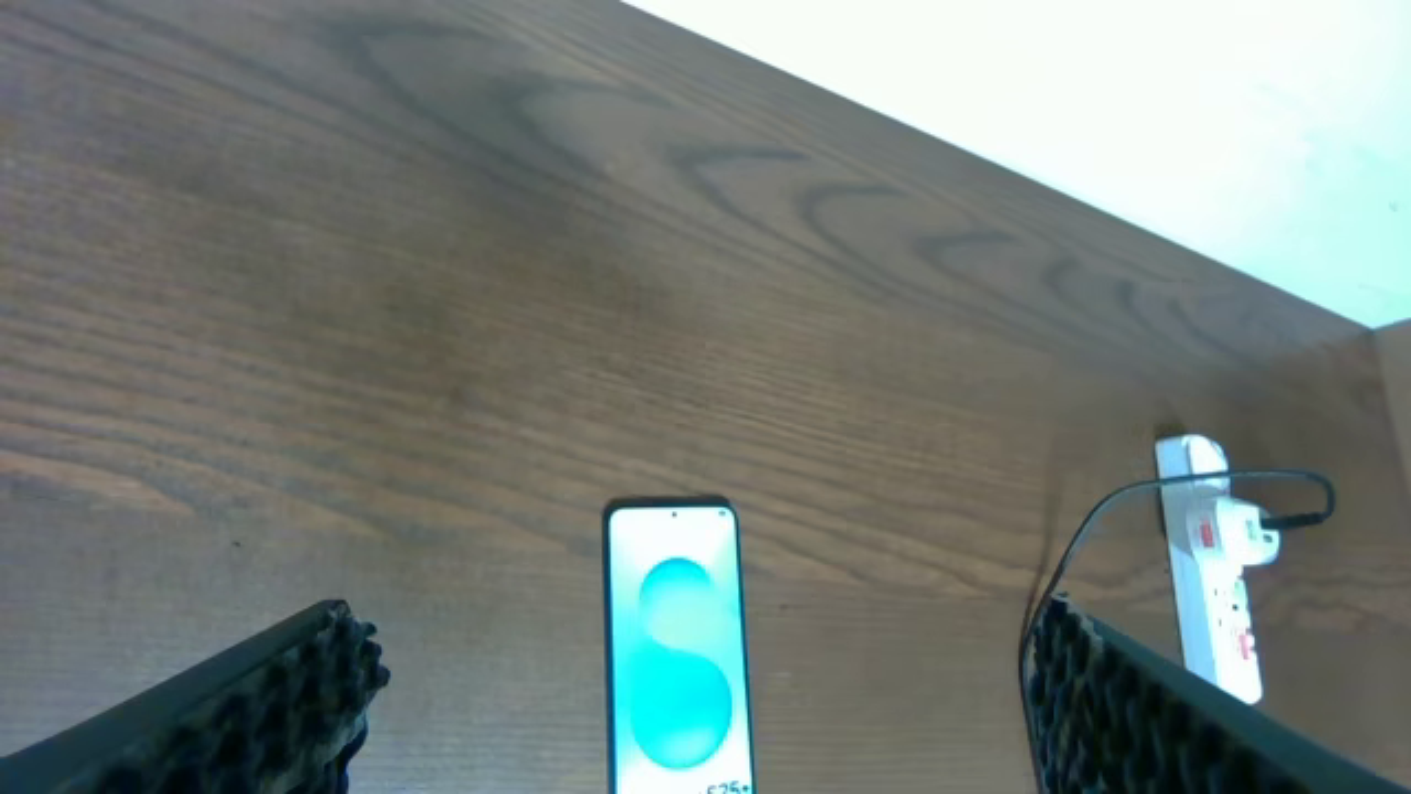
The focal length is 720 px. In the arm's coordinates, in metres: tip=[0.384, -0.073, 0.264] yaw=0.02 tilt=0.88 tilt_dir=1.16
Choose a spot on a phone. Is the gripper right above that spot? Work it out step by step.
Phone: pixel (673, 587)
Going straight down, the gripper lands at: (439, 637)
Offset right in the picture ~ 0.112 m
Offset up in the picture ~ 0.025 m
Picture right, in the arm's axes = (cos(yaw), sin(yaw)) = (cos(0.02), sin(0.02)) = (1.000, 0.020)
Picture up, in the arm's axes = (-sin(yaw), cos(yaw)) = (-0.020, 1.000)
Move = offset right * picture right + offset up * picture up = 0.112 * (1.000, 0.020) + 0.025 * (-0.020, 1.000) = (0.112, 0.027) m
Goal = tip + move = (0.384, -0.073) + (0.112, 0.027) = (0.496, -0.046) m
Distance to move = sqrt(0.112**2 + 0.027**2) = 0.115 m
Lined up (within 0.02 m)? 0.115 >= 0.02, so no
